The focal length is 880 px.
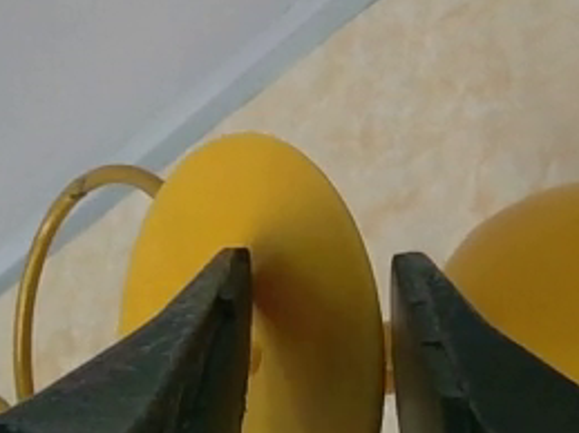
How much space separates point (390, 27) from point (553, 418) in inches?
20.03

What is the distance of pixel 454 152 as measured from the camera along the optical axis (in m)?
0.524

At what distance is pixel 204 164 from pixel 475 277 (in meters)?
0.073

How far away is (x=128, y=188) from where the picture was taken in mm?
739

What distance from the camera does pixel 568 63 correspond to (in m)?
0.475

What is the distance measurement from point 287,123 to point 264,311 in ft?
1.596

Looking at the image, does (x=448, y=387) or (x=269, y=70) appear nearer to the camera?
(x=448, y=387)

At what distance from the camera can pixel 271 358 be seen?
137 millimetres

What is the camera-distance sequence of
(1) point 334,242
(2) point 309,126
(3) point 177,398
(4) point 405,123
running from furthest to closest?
(2) point 309,126, (4) point 405,123, (1) point 334,242, (3) point 177,398

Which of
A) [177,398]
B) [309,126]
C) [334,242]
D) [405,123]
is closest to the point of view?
[177,398]

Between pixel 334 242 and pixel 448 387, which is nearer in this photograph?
pixel 448 387

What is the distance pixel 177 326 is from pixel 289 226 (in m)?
0.037

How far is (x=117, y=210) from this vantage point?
2.445ft

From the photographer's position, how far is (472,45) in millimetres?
519

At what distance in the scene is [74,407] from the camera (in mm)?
82

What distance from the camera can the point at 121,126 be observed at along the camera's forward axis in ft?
2.327

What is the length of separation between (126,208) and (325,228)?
2.038 feet

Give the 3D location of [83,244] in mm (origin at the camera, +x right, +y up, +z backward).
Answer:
(-176, -23, -774)

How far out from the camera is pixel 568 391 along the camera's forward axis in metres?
0.085

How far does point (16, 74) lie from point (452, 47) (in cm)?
29.9

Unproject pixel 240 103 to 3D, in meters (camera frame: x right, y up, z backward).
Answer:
(-0.036, 0.085, -0.657)

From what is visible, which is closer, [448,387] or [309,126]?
[448,387]

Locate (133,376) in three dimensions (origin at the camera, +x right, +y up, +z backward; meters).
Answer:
(-0.016, -0.016, -0.091)
